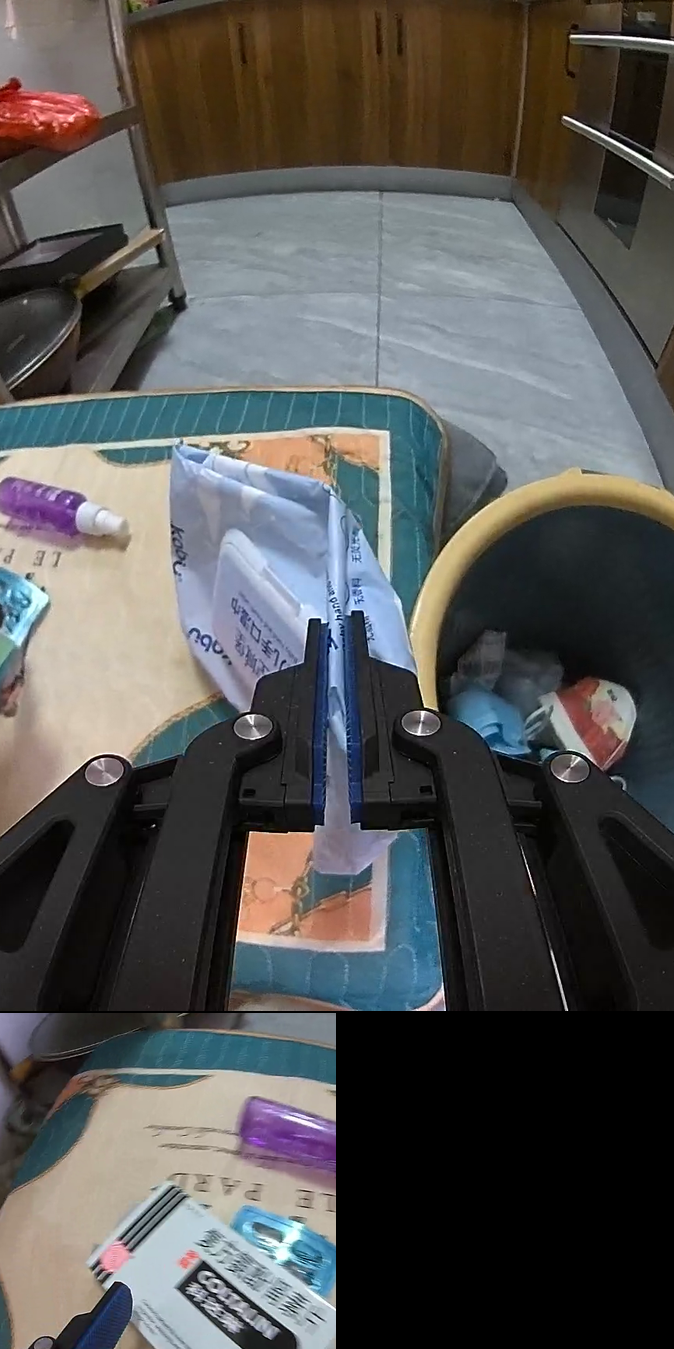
The blue blister pack seen at (287, 1246) is less than 30cm from camera, true? Format: JSON
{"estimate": true}
How far is it from the white medicine box seen at (217, 1310) over to the mat seen at (72, 1228) (centimeters)? Format: JSON
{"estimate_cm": 12.2}
How far is the point at (20, 1271) from the blue blister pack seen at (287, 1246) (centimeters)? Format: JSON
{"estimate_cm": 19.2}
Tell me the distance from the viewpoint to the purple spray bottle seen at (305, 1146). Report lengths in centimeters. Format: JSON
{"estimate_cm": 15.5}
Camera-wise, the white medicine box seen at (217, 1310) or the mat seen at (72, 1228), which is closer? Format: JSON
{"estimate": "white medicine box"}
How far is the purple spray bottle seen at (305, 1146) to the point at (43, 1173) (centimeters)? Format: JSON
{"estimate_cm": 20.3}
Determine whether the point at (43, 1173) or the point at (20, 1271) is closer to the camera. Format: JSON
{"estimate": "point at (20, 1271)"}
